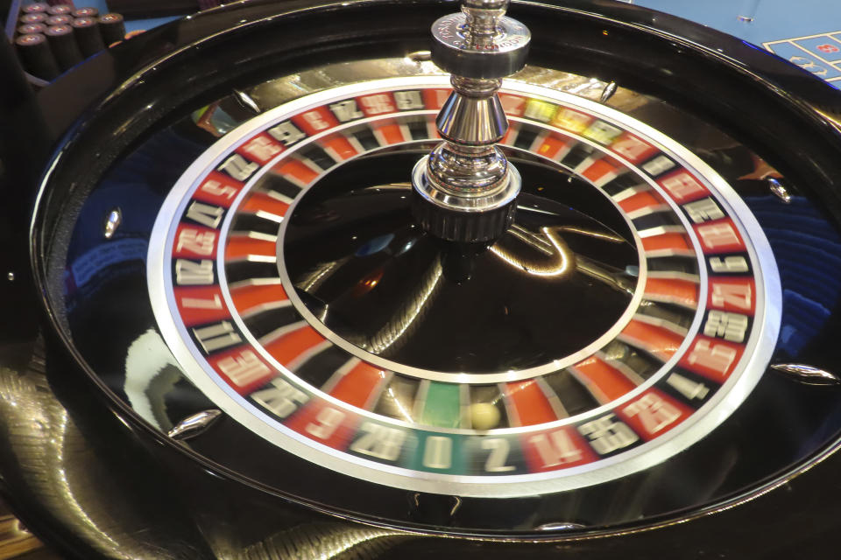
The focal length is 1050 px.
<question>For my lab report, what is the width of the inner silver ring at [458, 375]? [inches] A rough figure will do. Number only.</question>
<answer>11</answer>
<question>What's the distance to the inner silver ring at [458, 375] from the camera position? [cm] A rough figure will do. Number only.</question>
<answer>86</answer>
